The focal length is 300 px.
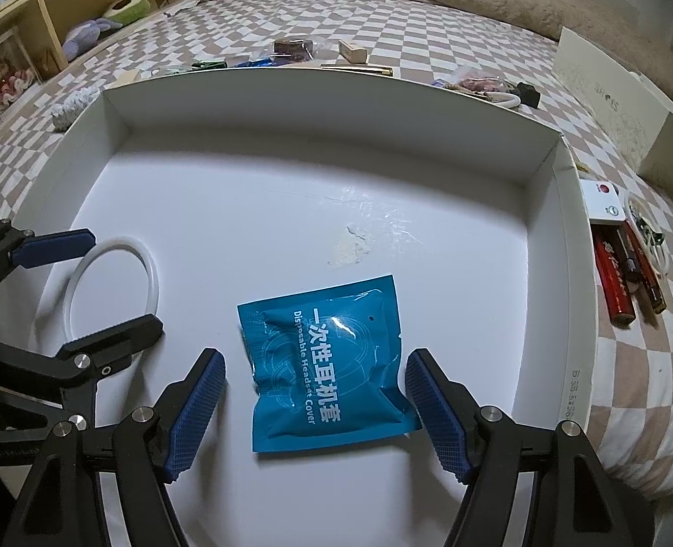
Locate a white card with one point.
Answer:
[604, 202]

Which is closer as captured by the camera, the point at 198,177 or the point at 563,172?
the point at 563,172

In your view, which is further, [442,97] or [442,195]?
[442,195]

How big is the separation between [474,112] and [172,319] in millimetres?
187

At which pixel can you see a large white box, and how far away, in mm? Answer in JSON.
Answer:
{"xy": [570, 251], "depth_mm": 106}

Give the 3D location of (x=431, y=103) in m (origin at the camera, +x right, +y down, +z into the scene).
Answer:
(0.051, -0.088, 0.136)

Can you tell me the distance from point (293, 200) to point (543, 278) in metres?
0.14

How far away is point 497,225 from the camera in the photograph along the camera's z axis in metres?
0.15

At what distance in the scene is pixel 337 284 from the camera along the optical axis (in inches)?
5.45

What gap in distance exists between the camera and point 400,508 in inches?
3.84

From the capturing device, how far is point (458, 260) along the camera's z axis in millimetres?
143

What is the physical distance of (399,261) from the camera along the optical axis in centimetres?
14.3

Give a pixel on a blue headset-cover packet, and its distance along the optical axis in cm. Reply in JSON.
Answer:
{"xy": [327, 362], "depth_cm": 10.9}

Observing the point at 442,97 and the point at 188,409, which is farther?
the point at 442,97

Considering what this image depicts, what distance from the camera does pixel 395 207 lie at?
0.511 ft

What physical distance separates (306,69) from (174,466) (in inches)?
7.02

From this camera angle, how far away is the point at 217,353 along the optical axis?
0.11 meters

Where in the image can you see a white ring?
(118, 281)

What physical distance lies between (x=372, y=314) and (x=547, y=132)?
13.5 centimetres

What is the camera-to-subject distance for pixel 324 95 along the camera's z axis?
0.484 ft

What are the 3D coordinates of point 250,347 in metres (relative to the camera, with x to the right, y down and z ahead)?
(-0.036, 0.031, 0.120)
